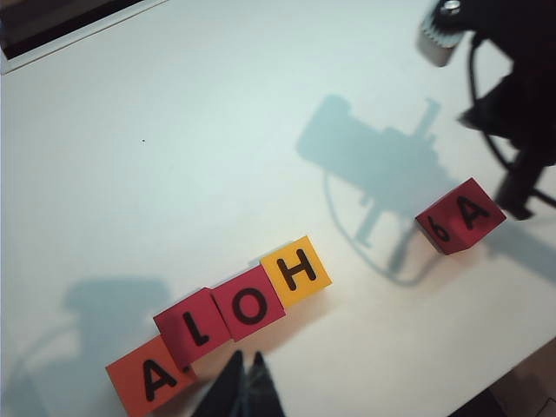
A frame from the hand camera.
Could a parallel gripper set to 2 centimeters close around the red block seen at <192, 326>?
no

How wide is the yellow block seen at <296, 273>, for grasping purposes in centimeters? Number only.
4.9

